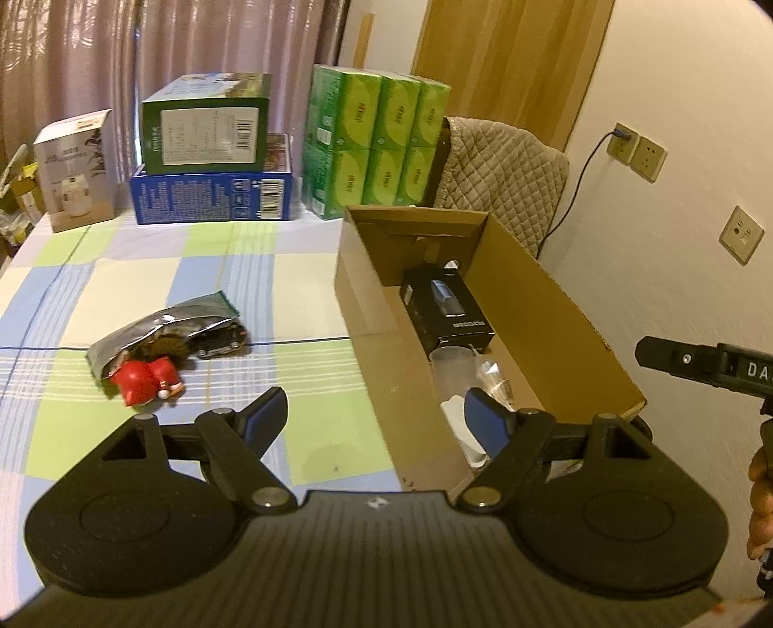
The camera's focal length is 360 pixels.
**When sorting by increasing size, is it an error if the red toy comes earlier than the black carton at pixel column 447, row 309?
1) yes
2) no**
2) no

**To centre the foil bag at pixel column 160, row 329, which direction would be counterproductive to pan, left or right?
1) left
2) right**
2) right

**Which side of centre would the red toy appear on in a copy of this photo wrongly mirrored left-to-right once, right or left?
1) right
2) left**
1) right

